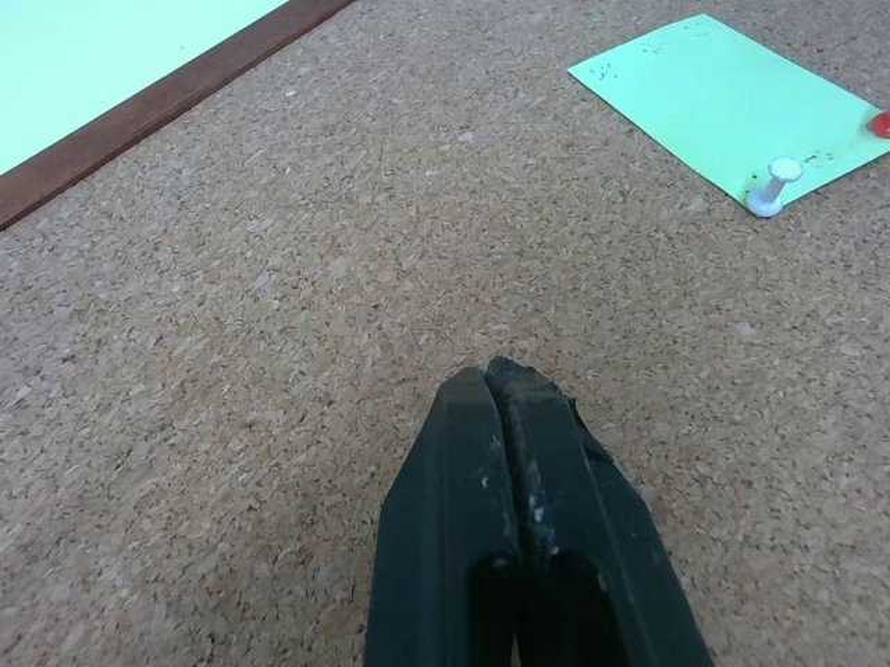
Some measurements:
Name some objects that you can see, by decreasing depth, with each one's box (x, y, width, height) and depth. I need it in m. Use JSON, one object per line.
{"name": "green paper", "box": [569, 14, 321, 189], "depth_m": 0.151}
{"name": "white push pin", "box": [747, 157, 57, 61], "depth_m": 0.125}

